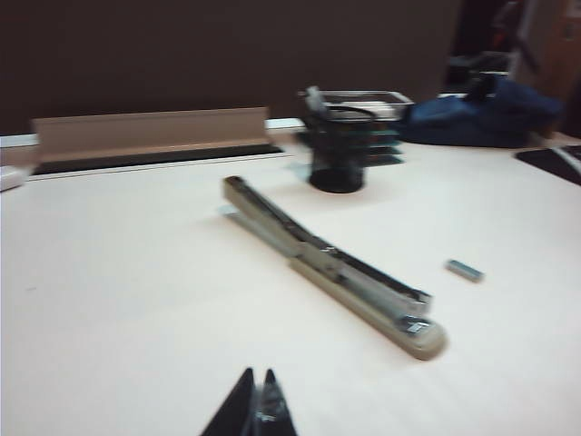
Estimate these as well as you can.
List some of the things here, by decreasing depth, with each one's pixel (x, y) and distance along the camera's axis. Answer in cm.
- brown cardboard box: [551, 29]; 76.4 cm
- black pen holder: [340, 138]; 53.3 cm
- white plastic object: [10, 176]; 52.2 cm
- beige stapler: [398, 310]; 34.2 cm

